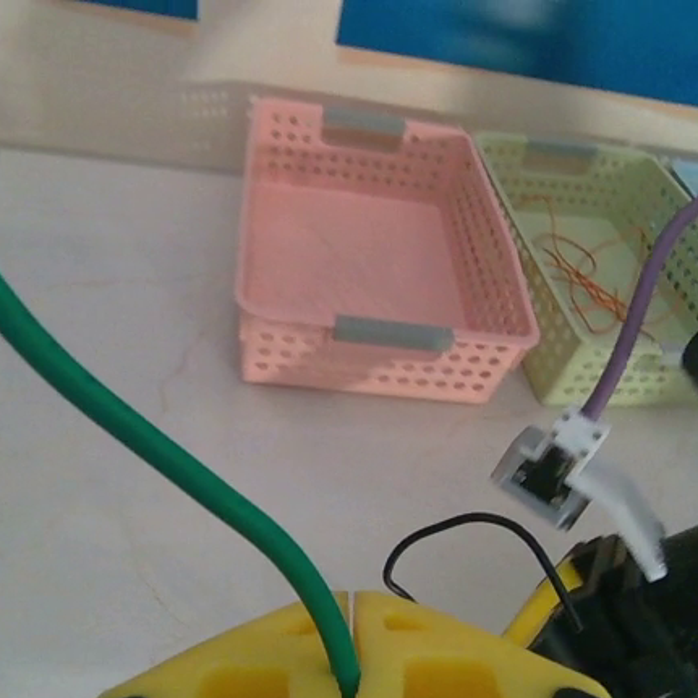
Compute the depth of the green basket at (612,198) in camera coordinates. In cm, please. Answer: 69.1 cm.
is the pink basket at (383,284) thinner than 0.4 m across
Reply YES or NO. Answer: YES.
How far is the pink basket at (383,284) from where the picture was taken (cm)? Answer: 56.5 cm.
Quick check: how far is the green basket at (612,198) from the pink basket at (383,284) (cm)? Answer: 31.0 cm.
